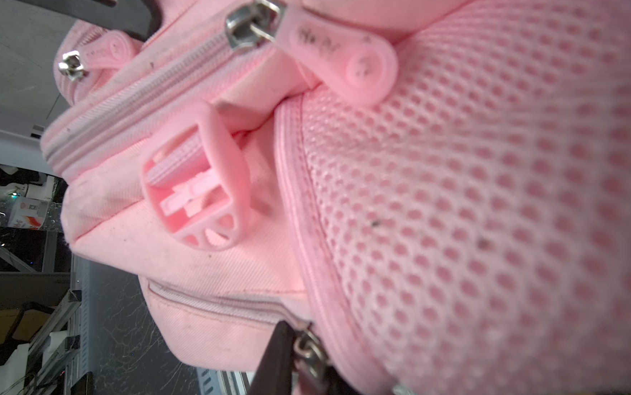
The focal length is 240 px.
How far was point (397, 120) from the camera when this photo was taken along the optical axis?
0.06 meters

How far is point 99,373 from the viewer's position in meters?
0.48

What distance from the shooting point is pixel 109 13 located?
0.10m

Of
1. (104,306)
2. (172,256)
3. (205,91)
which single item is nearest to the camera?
(205,91)

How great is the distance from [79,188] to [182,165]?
0.08 metres

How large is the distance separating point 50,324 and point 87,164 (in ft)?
2.75

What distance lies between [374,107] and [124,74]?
0.348 feet

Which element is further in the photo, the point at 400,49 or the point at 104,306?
the point at 104,306

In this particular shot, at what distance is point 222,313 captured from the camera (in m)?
0.11

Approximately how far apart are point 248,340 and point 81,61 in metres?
0.14

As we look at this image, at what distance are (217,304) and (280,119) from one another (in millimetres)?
83

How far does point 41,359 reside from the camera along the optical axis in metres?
0.63

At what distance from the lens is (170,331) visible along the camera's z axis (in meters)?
0.12

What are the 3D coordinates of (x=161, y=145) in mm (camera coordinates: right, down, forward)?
(-51, -16, 79)

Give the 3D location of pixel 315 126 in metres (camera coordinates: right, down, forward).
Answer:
(0.000, -0.019, 0.069)

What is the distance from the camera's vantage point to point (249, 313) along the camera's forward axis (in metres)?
0.10

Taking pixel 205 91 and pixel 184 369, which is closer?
pixel 205 91

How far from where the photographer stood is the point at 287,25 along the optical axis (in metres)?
0.06

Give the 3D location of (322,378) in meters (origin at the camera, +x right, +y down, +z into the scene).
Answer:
(0.002, 0.047, 0.068)

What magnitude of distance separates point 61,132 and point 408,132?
0.515 ft

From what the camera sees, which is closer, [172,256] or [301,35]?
[301,35]

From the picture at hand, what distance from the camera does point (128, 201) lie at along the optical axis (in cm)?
11.0

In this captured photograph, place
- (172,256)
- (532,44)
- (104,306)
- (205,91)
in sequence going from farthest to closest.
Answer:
(104,306) → (172,256) → (205,91) → (532,44)
